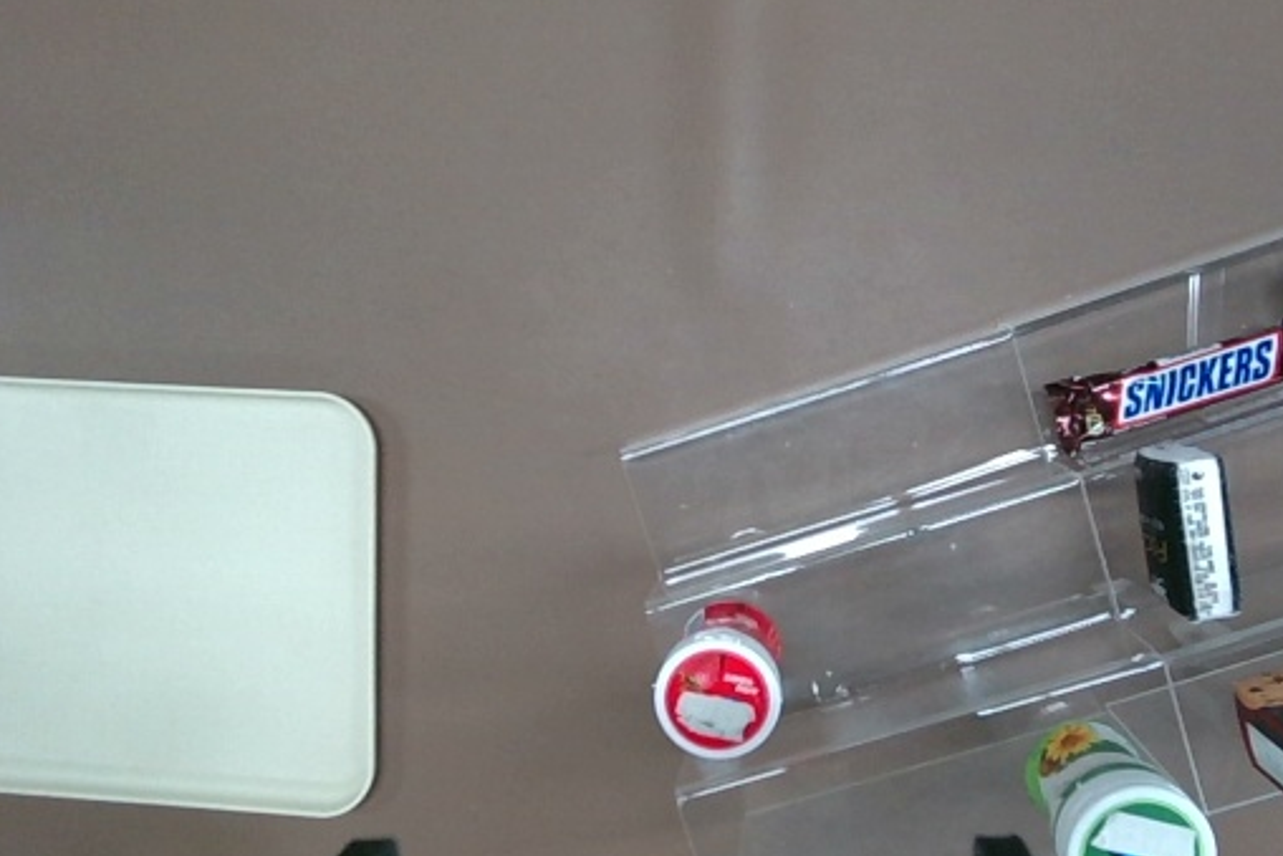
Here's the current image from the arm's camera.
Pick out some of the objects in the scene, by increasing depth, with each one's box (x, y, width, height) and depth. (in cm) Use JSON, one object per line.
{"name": "white red-capped bottle", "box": [654, 601, 129, 159], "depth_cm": 40.7}
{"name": "chocolate candy bar", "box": [1134, 444, 106, 177], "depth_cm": 43.6}

